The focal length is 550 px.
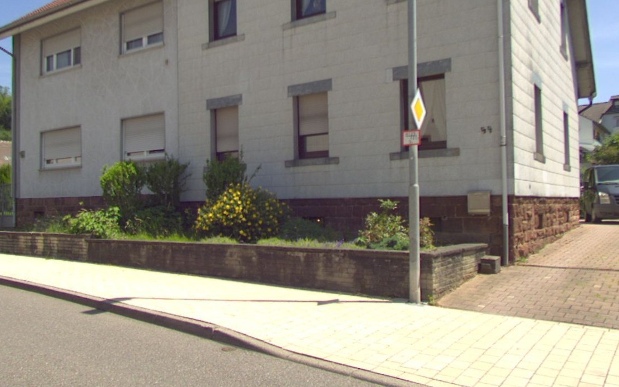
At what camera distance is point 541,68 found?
12.9 metres

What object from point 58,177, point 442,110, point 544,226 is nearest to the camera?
point 442,110

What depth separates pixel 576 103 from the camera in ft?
58.7

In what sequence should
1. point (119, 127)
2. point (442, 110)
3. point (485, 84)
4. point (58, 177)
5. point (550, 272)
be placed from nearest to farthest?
point (550, 272)
point (485, 84)
point (442, 110)
point (119, 127)
point (58, 177)

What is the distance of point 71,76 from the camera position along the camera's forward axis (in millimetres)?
16705

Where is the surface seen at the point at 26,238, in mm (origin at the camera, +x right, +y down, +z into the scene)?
(-6716, 1061, 12483)

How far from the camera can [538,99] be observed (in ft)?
40.6

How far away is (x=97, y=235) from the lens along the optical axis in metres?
11.6

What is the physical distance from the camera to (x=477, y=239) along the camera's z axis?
10565 mm

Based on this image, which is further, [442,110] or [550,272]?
[442,110]

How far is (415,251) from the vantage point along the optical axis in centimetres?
799

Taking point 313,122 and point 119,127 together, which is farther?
point 119,127

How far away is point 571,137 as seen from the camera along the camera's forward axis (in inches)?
656

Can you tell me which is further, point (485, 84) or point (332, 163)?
point (332, 163)

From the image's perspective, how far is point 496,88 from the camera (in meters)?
10.4

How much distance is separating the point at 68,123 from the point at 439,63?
1161 cm

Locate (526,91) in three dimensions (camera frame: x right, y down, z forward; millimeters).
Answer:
(4134, -1913, 11319)

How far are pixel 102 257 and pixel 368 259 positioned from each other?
5.87 metres

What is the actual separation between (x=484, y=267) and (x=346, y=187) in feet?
10.9

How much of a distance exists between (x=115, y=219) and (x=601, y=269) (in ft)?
30.7

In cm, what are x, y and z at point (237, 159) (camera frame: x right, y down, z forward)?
(-161, -73, 1222)

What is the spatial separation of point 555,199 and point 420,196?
4471mm

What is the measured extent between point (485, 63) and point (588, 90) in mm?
10018
